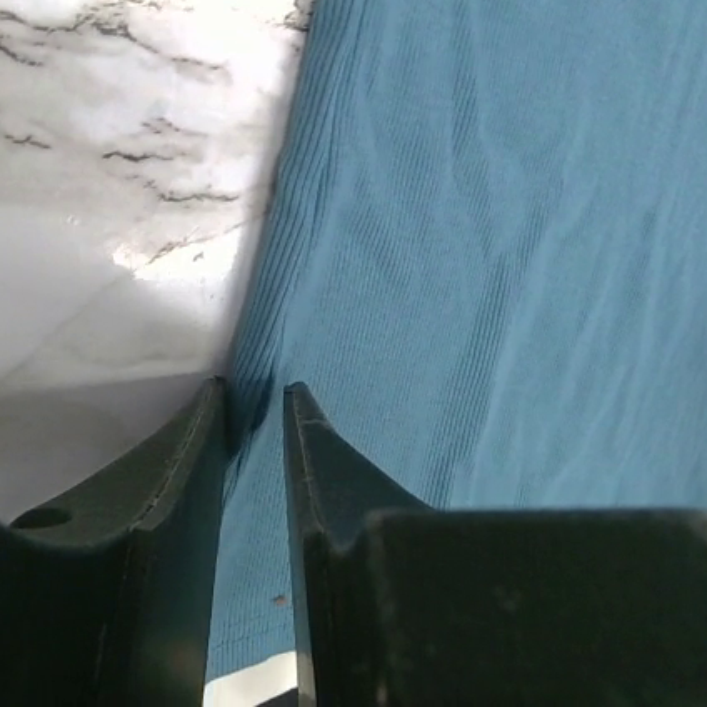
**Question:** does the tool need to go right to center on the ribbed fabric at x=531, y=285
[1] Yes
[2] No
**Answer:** 1

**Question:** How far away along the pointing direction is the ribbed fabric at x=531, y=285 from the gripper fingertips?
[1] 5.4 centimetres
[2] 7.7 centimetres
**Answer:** 1

